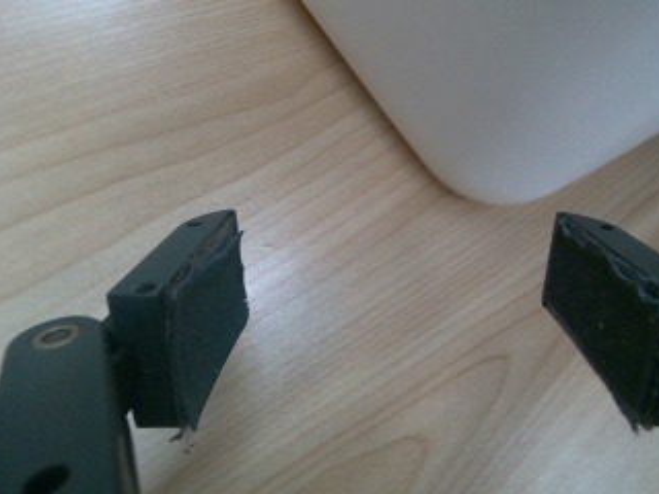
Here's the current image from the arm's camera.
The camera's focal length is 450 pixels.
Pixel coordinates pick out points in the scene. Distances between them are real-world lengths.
Question: distance between pixel (x=320, y=184) and pixel (x=281, y=400)? Use a full sentence.
Answer: The 3D distance between pixel (x=320, y=184) and pixel (x=281, y=400) comes to 7.2 centimeters.

Question: Depth to pixel (x=563, y=410), please. Use a full sentence.
Answer: Seen from the camera, pixel (x=563, y=410) lies at a depth of 13.6 centimeters.

Question: When you look at this picture and think about how far things are from the camera, which would you say is nearer, pixel (x=653, y=198) or pixel (x=281, y=400)? Use a full sentence.
Answer: Looking at pixel (x=653, y=198) and pixel (x=281, y=400), what sits nearer the lens is pixel (x=281, y=400).

